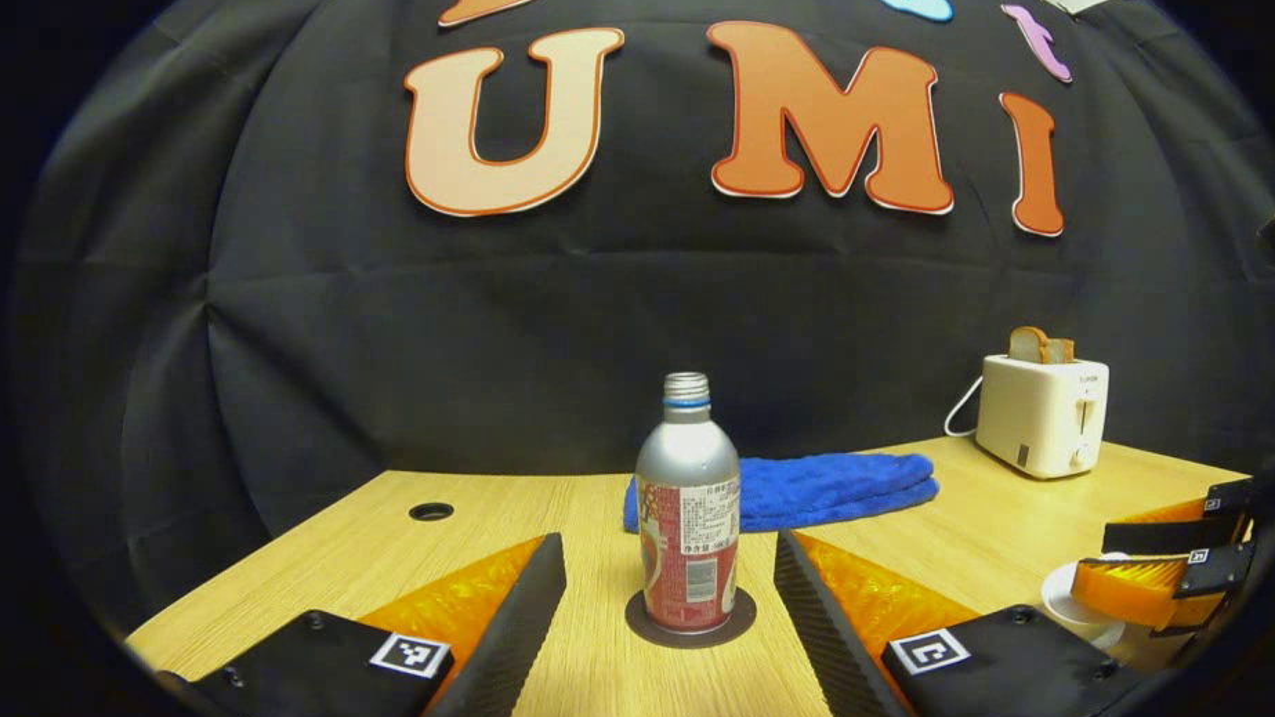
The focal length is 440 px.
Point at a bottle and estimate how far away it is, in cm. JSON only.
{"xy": [685, 474], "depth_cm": 19.1}
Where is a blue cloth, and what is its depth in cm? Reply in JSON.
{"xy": [807, 491], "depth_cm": 36.5}
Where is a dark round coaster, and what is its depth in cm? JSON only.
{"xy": [660, 636], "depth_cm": 21.0}
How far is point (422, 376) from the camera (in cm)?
44.5
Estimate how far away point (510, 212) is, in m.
0.416
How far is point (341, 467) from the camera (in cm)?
44.3
